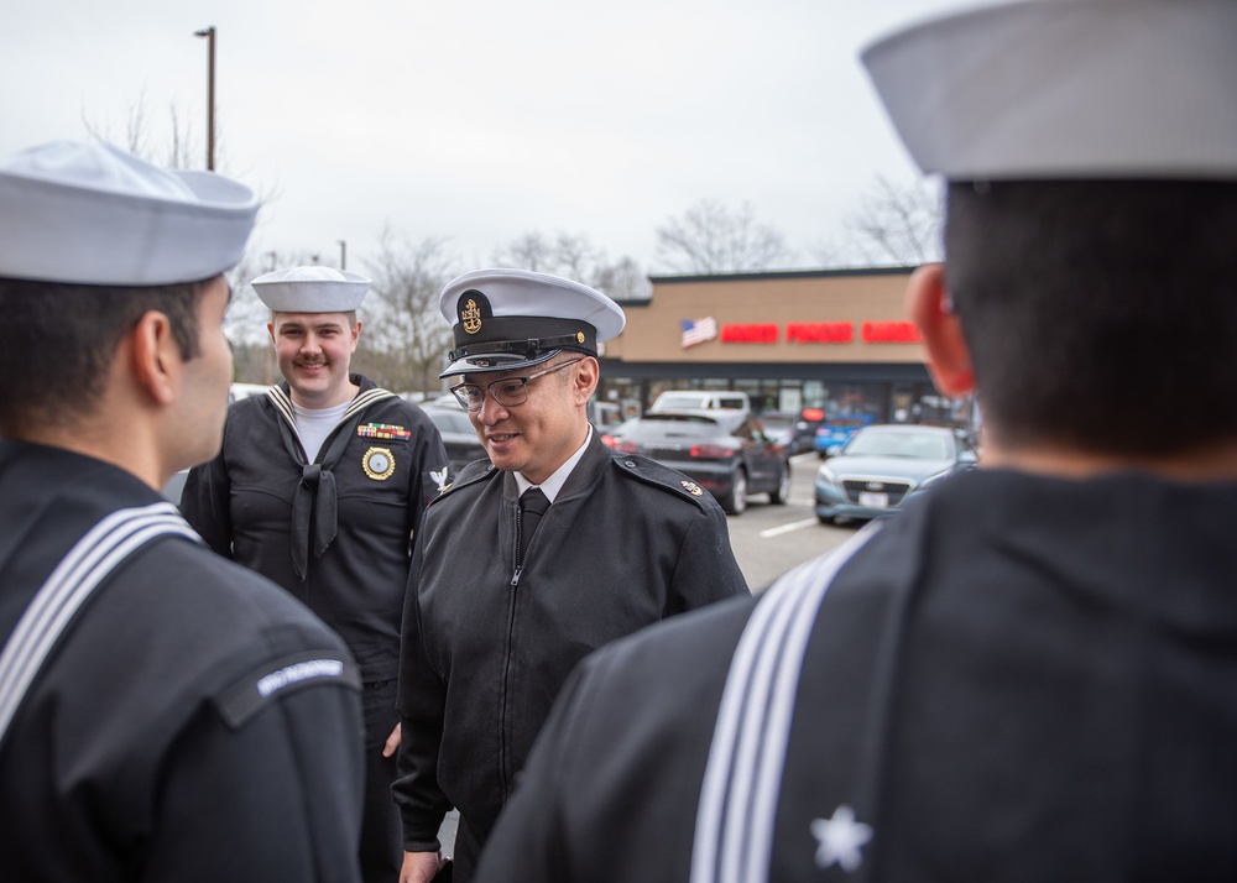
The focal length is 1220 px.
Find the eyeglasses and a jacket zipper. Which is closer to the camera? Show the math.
Eyeglasses: pixel (501, 390), depth ≈ 183.4 cm
Jacket zipper: pixel (506, 668), depth ≈ 163.2 cm
Depths: 163.2 < 183.4
Closer: jacket zipper
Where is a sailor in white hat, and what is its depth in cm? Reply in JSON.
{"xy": [533, 550], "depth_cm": 168.6}
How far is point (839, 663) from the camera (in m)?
0.906
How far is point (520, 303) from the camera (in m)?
1.876
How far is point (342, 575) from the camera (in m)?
2.237
